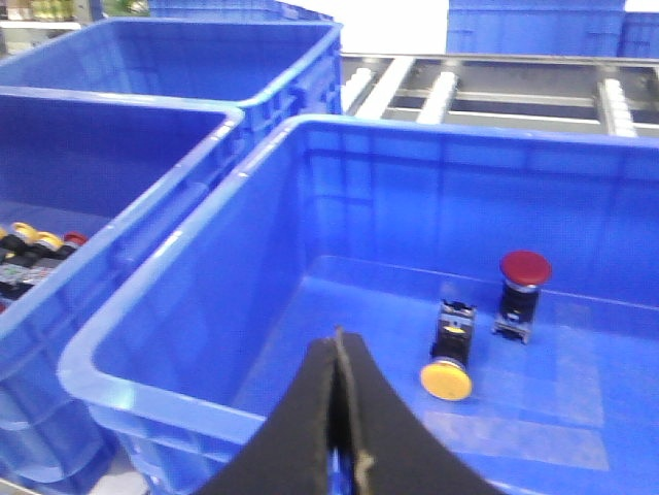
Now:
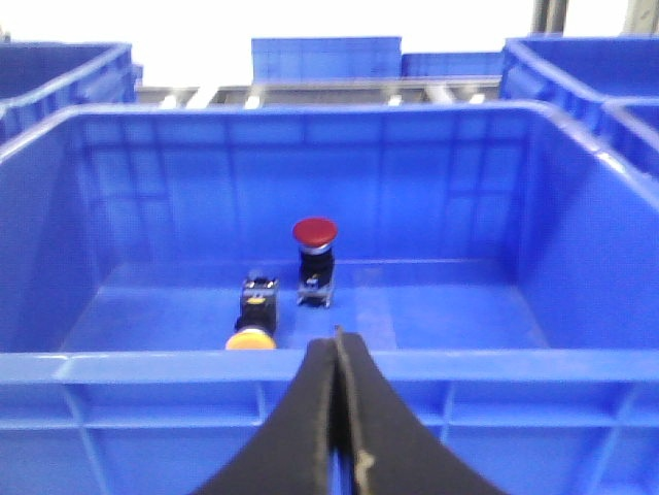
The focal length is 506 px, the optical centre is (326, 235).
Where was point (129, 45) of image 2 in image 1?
[339, 28]
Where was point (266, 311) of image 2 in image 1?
[462, 342]
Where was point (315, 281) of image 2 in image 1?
[516, 316]
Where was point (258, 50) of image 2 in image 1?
[457, 8]
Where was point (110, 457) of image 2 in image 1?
out of view
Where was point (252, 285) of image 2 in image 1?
[450, 309]
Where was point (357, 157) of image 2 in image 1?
[586, 189]
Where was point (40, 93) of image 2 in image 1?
[268, 93]
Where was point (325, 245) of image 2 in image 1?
[535, 286]
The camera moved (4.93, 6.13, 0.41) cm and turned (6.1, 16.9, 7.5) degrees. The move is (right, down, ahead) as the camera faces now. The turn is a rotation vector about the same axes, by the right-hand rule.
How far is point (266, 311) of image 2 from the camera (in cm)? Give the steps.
In image 1: (462, 342)
Lens distortion: small
With the camera's turn undone = (462, 342) rotated by (-6.1, -16.9, -7.5) degrees = (327, 386)
Parallax in y = 386 - 311 = 75 px
Pixels from centre = 386 - 235 = 151 px
Depth = (focal length × move down - pixels from centre × move ahead) / parallax = (506 × 6.13 - 151 × 0.41) / 75 = (3101.78 - 61.91) / 75 = 3039.87 / 75 = 40.5 cm
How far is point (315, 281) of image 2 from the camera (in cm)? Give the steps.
In image 1: (516, 316)
Lens distortion: small
With the camera's turn undone = (516, 316) rotated by (-6.1, -16.9, -7.5) degrees = (373, 350)
Parallax in y = 350 - 281 = 69 px
Pixels from centre = 350 - 235 = 115 px
Depth = (focal length × move down - pixels from centre × move ahead) / parallax = (506 × 6.13 - 115 × 0.41) / 69 = (3101.78 - 47.15) / 69 = 3054.63 / 69 = 44.3 cm
